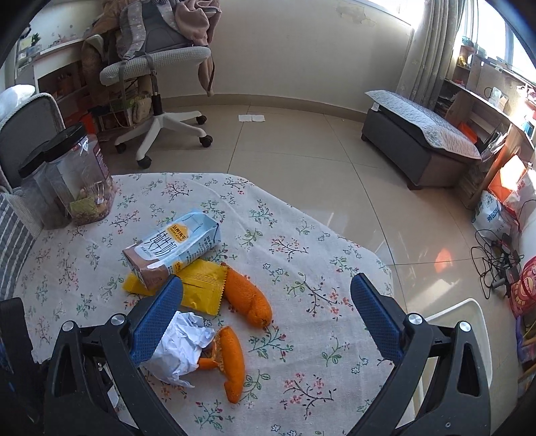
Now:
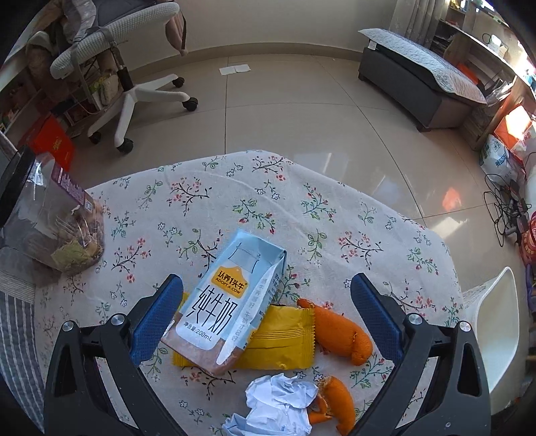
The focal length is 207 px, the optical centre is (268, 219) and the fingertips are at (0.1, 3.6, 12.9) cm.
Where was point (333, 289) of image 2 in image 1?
[254, 268]
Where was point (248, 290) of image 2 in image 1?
[187, 240]
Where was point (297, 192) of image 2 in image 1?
[250, 203]
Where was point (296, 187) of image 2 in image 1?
[250, 200]
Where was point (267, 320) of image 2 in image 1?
[193, 265]
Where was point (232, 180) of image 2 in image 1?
[207, 188]
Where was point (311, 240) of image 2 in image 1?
[248, 234]
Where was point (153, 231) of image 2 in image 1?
[145, 208]
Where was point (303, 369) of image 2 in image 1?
[210, 316]
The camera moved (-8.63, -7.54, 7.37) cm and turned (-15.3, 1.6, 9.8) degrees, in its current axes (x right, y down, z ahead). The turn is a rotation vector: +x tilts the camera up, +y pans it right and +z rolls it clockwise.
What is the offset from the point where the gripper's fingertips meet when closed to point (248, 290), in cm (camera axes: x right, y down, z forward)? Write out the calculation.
In image 1: (187, 240)
Lens distortion: small
Without the rotation = (187, 240) rotated by (15.3, -1.6, -9.8) degrees = (180, 199)
Parallax in y = 199 - 290 = -91 px
Pixels from centre = 199 - 219 = -20 px
Depth = (focal length * move down - pixels from centre * move ahead) / parallax = (207 * (-7.54) - (-20) * 7.37) / (-91) = (-1560.78 - (-147.4)) / (-91) = -1413.38 / (-91) = 15.5 cm
Right of the camera ~ -1.5 cm
Down from the camera ~ 5.6 cm
From the fingertips = (right, down, depth) - fingertips = (-1.5, 5.6, 15.5) - (0.1, 3.6, 12.9) = (-1.6, 2.0, 2.6) cm
Between the fingers? no
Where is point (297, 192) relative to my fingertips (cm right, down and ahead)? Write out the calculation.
In image 1: (250, 203)
Lens distortion: small
Without the rotation = (250, 203) rotated by (15.3, -1.6, -9.8) degrees = (235, 149)
Parallax in x = 235 - 297 = -62 px
Pixels from centre = 235 - 268 = -33 px
Depth = (focal length * move right - pixels from centre * move ahead) / parallax = (207 * (-8.63) - (-33) * 7.37) / (-62) = (-1786.41 - (-243.21)) / (-62) = -1543.2 / (-62) = 24.9 cm
Right of the camera ~ 3.6 cm
Down from the camera ~ -3.4 cm
From the fingertips = (right, down, depth) - fingertips = (3.6, -3.4, 24.9) - (0.1, 3.6, 12.9) = (3.5, -7.0, 12.0) cm
Between the fingers? no
